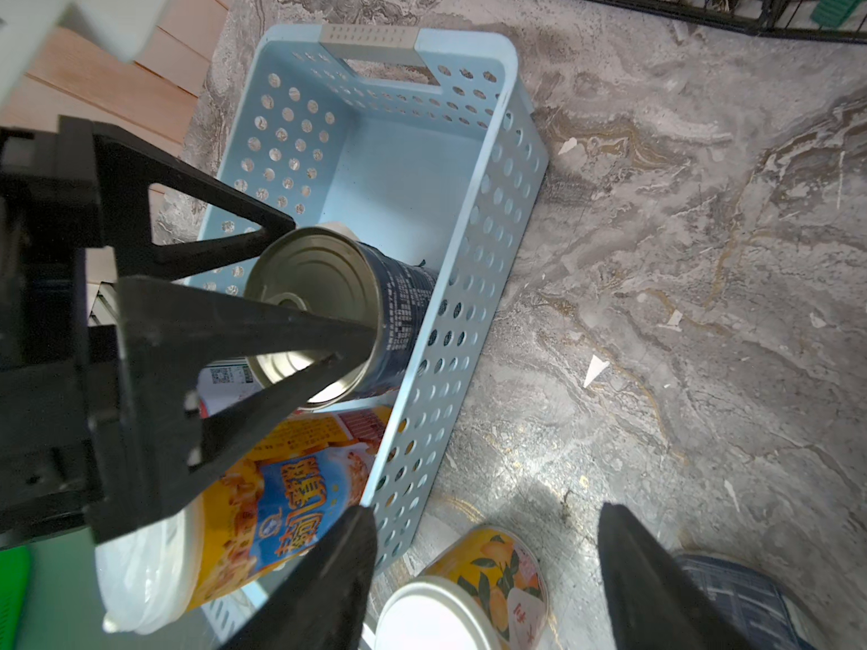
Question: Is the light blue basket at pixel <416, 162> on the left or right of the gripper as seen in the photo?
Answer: Left

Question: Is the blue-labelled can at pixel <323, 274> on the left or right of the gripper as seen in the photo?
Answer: Left

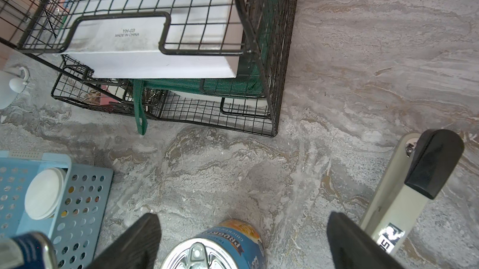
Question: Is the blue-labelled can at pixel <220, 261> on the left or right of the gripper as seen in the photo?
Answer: Left

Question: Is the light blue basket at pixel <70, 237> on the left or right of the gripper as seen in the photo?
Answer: Left

